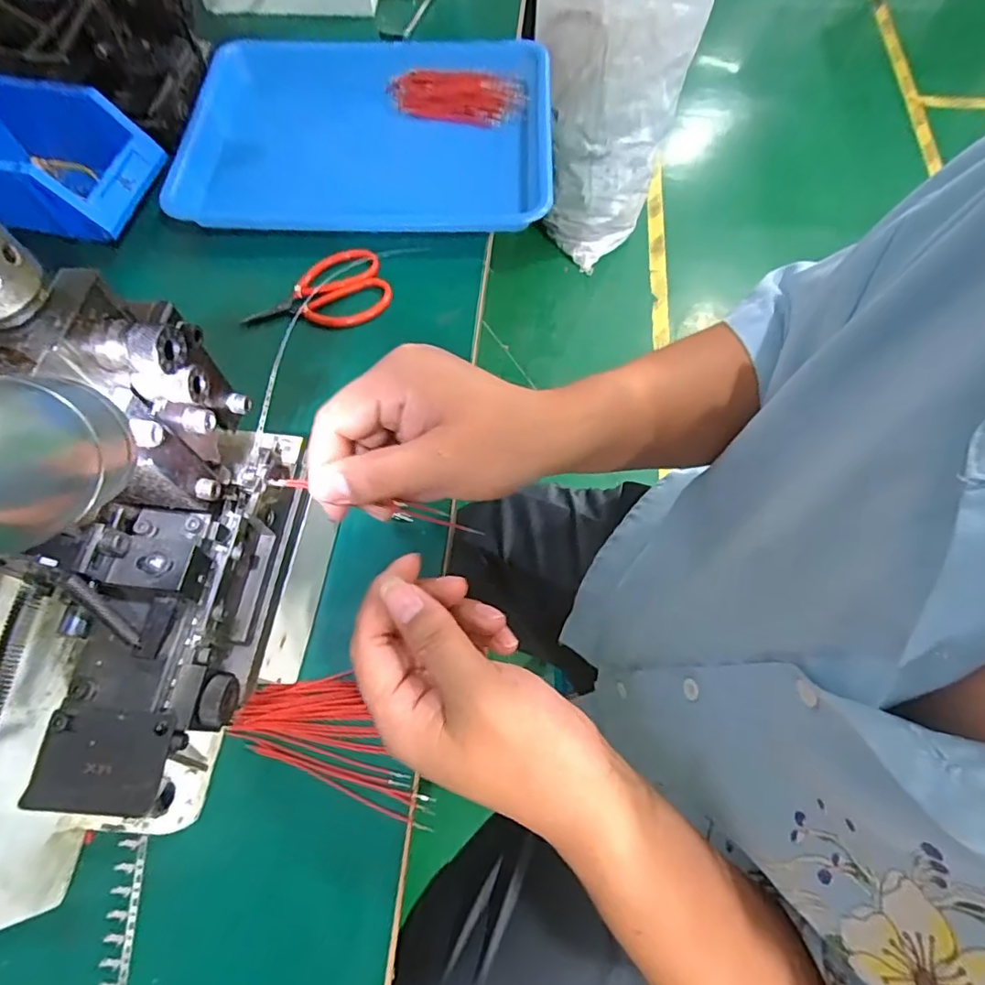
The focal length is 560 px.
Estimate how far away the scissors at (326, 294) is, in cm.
44.2
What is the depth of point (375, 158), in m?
0.503
